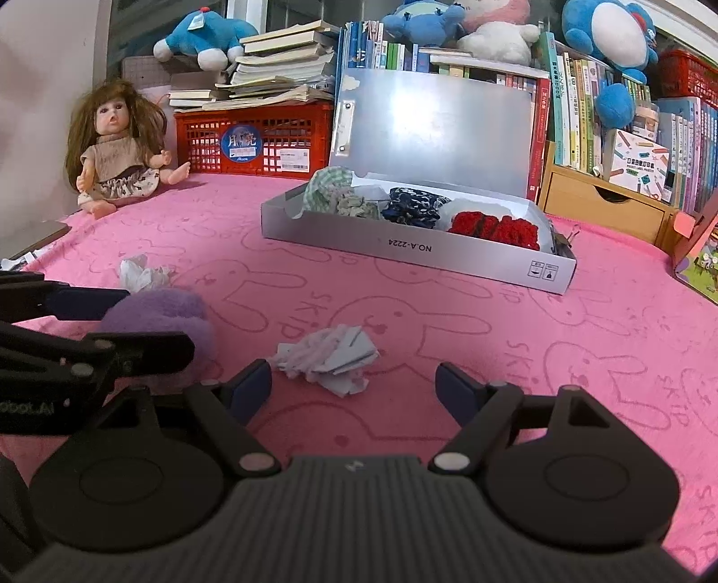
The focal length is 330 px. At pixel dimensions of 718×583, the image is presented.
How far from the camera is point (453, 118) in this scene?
1.554ft

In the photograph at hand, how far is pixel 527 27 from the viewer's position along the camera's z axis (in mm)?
404

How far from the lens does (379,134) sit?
496mm

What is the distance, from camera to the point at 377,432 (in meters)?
0.144

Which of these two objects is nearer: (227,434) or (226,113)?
(227,434)

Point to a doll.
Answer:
(117, 148)

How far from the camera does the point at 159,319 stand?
0.149m

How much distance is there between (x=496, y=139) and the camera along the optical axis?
464 mm

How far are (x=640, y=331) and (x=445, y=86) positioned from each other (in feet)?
1.492

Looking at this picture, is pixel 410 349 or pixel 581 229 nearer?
pixel 410 349

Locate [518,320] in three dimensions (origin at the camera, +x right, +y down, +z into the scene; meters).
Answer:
(0.121, 0.026, 0.227)

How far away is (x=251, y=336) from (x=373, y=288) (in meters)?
0.100

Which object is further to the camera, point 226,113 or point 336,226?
point 226,113

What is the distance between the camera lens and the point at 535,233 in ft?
0.851

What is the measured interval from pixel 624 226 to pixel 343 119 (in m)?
0.512

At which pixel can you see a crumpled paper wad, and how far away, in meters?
[327,356], 0.165 meters

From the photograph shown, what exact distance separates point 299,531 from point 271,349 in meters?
0.156

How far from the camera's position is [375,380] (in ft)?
0.570

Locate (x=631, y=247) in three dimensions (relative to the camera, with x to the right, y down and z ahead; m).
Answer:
(0.462, -0.062, 0.415)
